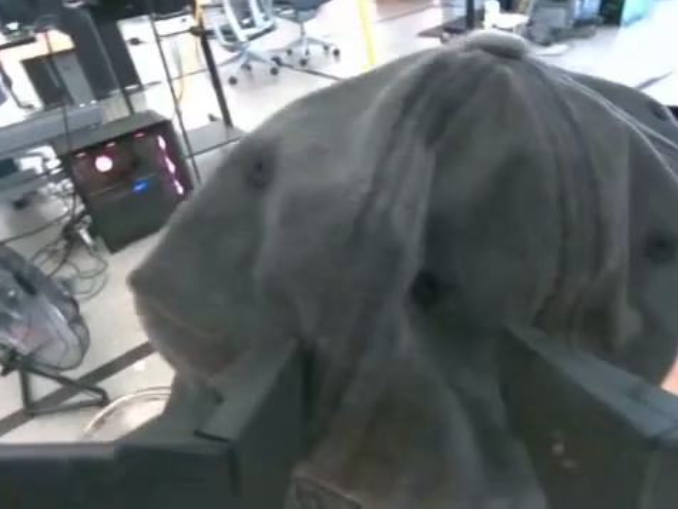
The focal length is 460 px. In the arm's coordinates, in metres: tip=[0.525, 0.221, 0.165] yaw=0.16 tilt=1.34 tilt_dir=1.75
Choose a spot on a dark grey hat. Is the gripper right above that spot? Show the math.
Dark grey hat: at (475, 193)
Going straight down, the gripper lands at: (399, 337)
Gap right in the picture ≈ 0.018 m
Gap up in the picture ≈ 0.012 m
Picture right, in the arm's axes = (cos(yaw), sin(yaw)) = (cos(0.16), sin(0.16)) = (0.987, 0.159)
Picture up, in the arm's axes = (-sin(yaw), cos(yaw)) = (-0.159, 0.987)
Move = gap right × picture right + gap up × picture up = 0.018 × (0.987, 0.159) + 0.012 × (-0.159, 0.987) = (0.016, 0.015) m
Goal = tip + move = (0.525, 0.221) + (0.016, 0.015) = (0.541, 0.236) m
Distance to move = √(0.016² + 0.015²) = 0.022 m
Lined up (within 0.02 m)? 0.022 ≥ 0.02, so no
